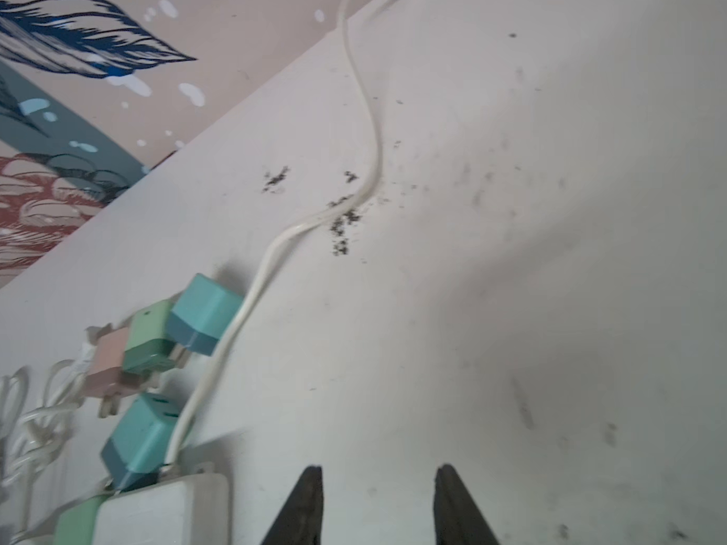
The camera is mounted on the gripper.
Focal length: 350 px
For pixel 669,266 versus pixel 271,287, the deeper object is pixel 271,287.
From the camera's viewpoint, the farther of pixel 49,143 and pixel 679,495 is pixel 49,143.
Of pixel 680,182 and pixel 580,48, the camera is closer to pixel 680,182.
